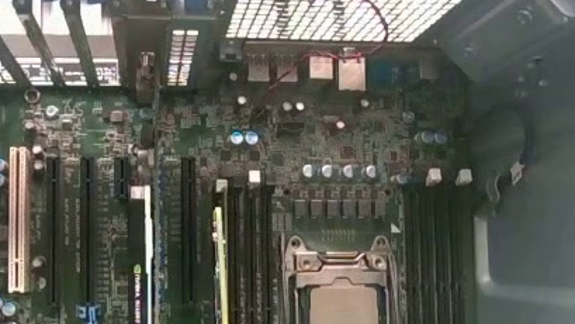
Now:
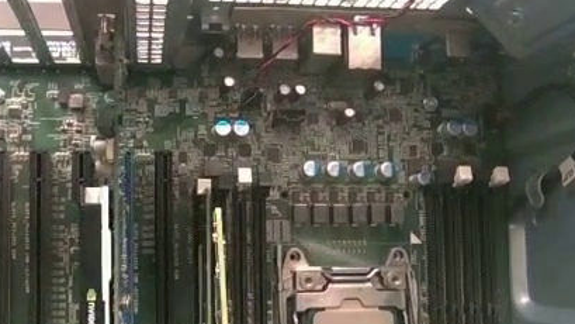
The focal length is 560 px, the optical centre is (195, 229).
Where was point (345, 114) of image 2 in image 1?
[337, 126]
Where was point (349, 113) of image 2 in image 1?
[340, 125]
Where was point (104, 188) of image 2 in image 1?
[146, 187]
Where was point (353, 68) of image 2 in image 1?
[342, 89]
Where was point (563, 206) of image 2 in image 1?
[514, 201]
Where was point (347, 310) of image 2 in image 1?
[339, 287]
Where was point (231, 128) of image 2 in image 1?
[243, 138]
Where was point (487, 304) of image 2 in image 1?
[455, 283]
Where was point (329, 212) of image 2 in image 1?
[324, 206]
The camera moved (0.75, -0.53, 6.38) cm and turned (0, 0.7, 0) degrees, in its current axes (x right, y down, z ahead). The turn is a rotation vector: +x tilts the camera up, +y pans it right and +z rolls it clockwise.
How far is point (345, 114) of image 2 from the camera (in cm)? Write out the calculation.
In image 1: (337, 126)
Lens distortion: small
Corrected for the turn = (337, 126) rotated by (0, -0.7, 0) degrees = (330, 126)
Disparity in x = 330 - 345 = -15 px
Pixels from centre = 330 - 195 = 135 px
Depth = (focal length * move right - pixels from centre * move ahead) / disparity = (560 * 0.75 - 135 * 6.38) / (-15) = (420 - 861.3) / (-15) = -441.3 / (-15) = 29.4 cm
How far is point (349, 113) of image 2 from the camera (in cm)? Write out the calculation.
In image 1: (340, 125)
Lens distortion: small
Corrected for the turn = (340, 125) rotated by (0, -0.7, 0) degrees = (333, 125)
Disparity in x = 333 - 349 = -16 px
Pixels from centre = 333 - 195 = 138 px
Depth = (focal length * move right - pixels from centre * move ahead) / disparity = (560 * 0.75 - 138 * 6.38) / (-16) = (420 - 880.44) / (-16) = -460.44 / (-16) = 28.8 cm
